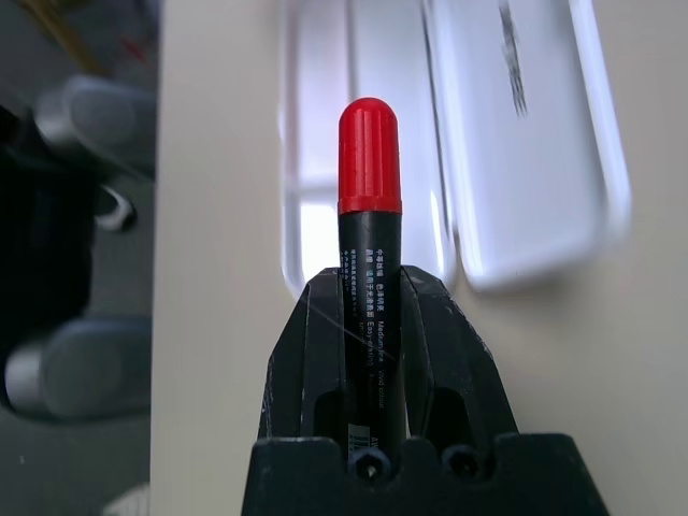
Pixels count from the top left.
deeper object, the spot at pixel (612, 261) vs the spot at pixel (521, 462)	spot at pixel (612, 261)
estimated 3D distance, the spot at pixel (209, 67) to the spot at pixel (612, 261) (metres)	0.25
the spot at pixel (458, 377) observed depth (metres)	0.08
more distant: the spot at pixel (216, 361) or the spot at pixel (209, 67)	spot at pixel (209, 67)
the spot at pixel (612, 498) vs the spot at pixel (368, 300) farther	spot at pixel (612, 498)
real distance the spot at pixel (458, 377) to the spot at pixel (612, 498) (metres)	0.16
